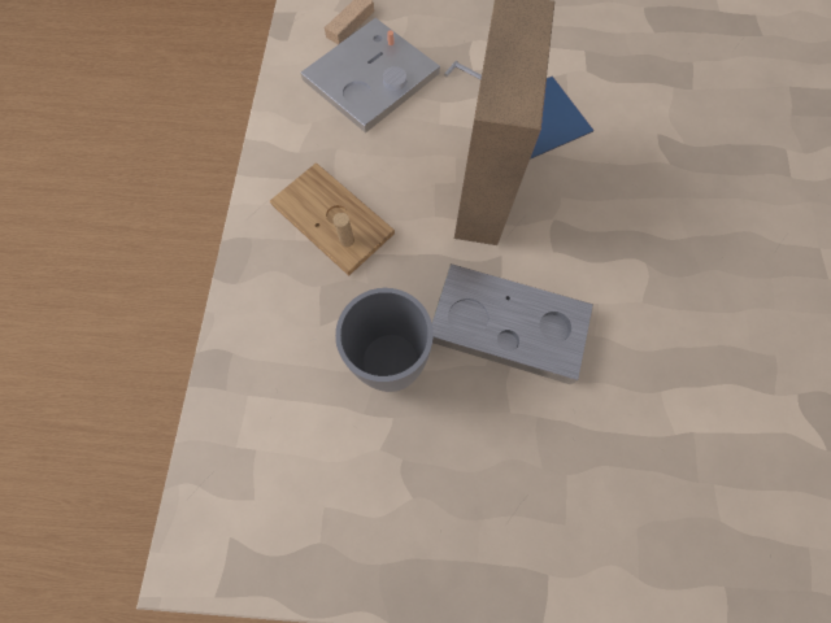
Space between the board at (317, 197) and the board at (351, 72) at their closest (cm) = 6.6 centimetres
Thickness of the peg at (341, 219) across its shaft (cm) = 1.4 centimetres
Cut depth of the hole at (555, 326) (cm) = 1.0 centimetres
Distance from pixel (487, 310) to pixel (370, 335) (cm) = 10.7 centimetres
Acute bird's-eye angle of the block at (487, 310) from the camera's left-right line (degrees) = 17 degrees
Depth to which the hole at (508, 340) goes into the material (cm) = 0.9 centimetres
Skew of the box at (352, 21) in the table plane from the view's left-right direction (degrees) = 54 degrees
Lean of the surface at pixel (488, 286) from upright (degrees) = 90 degrees
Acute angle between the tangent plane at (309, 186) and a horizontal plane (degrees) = 0 degrees
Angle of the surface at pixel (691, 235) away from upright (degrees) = 90 degrees
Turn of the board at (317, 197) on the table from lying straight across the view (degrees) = 44 degrees
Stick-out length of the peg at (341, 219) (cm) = 4.0 centimetres
